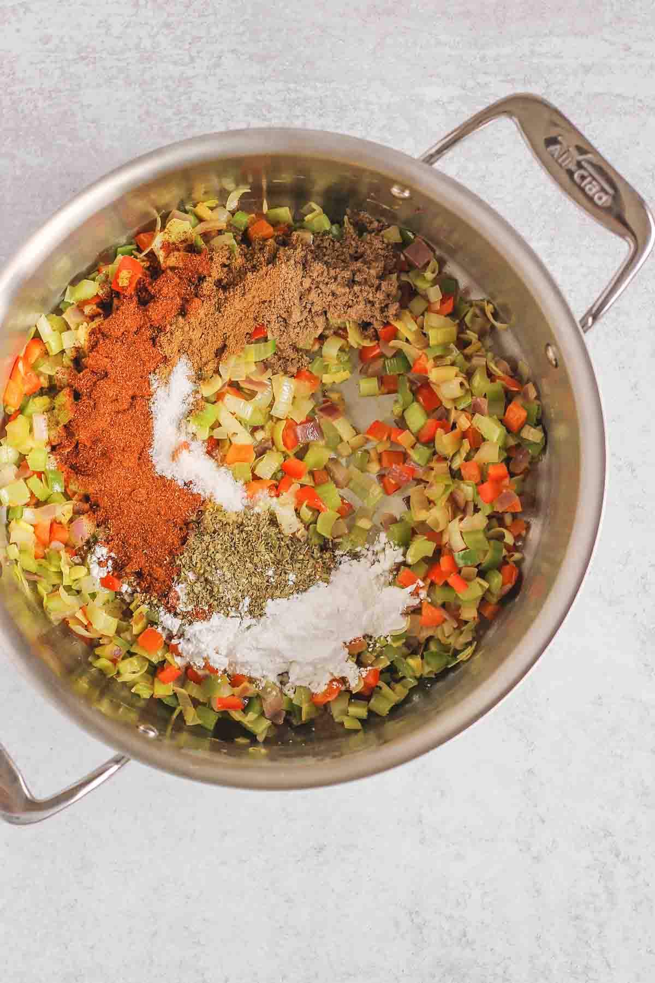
* **max-extent winner the white powder mound at [308, 626] vs the brown ground spice at [127, 435]:** brown ground spice
* **larger by longest dimension, the dried green herb at [248, 563] vs the coarse brown spice mound at [285, 298]:** coarse brown spice mound
* **physical length of the all-clad logo text at [582, 170] (centimetres):** 4.0
* **estimated depth of the coarse brown spice mound at [285, 298] (centimetres):** 55.2
* **the white powder mound at [308, 626] est. width (centimetres):** 4.5
